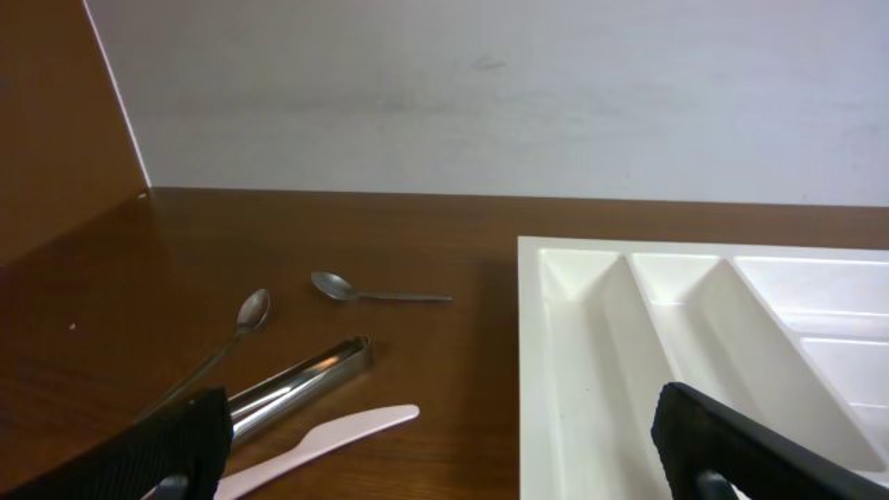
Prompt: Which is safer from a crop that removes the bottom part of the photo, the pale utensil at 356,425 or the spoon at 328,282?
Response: the spoon

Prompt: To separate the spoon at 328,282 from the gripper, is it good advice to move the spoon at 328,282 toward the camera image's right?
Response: no

